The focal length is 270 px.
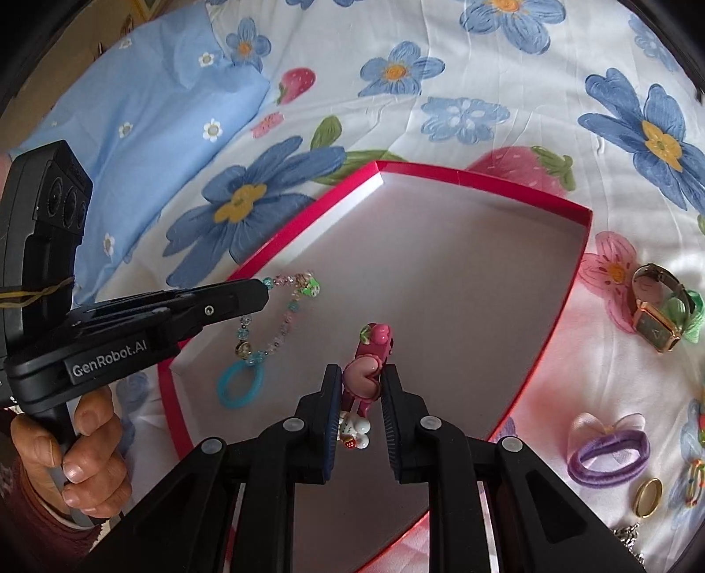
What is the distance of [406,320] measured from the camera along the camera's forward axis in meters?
0.161

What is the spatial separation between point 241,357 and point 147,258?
308 millimetres

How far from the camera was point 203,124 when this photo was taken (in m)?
0.405

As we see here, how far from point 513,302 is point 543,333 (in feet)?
0.089

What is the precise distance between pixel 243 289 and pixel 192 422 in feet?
0.382

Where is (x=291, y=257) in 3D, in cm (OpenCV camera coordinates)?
(-5.9, -4.0, 23.6)

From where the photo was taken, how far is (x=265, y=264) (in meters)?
0.225

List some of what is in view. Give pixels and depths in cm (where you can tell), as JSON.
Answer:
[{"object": "pink hair clip", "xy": [368, 366], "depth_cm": 11.8}, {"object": "blue ring", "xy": [240, 384]}, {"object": "gold ring", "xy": [648, 498]}, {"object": "gold watch", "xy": [657, 309]}, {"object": "pale blue pillow", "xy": [146, 106]}, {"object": "purple hair tie", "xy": [608, 454]}]

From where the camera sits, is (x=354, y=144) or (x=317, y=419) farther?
(x=354, y=144)

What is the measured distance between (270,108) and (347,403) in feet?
2.009

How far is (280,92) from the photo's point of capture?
456mm

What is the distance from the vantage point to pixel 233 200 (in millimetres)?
331

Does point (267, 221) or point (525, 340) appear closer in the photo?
point (525, 340)

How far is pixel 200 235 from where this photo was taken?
0.313m

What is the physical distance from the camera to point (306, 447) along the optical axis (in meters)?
0.074

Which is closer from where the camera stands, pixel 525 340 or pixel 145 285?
pixel 525 340

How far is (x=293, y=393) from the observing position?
0.156m

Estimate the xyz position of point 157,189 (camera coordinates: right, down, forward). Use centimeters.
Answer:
(-39.9, -22.4, 39.7)
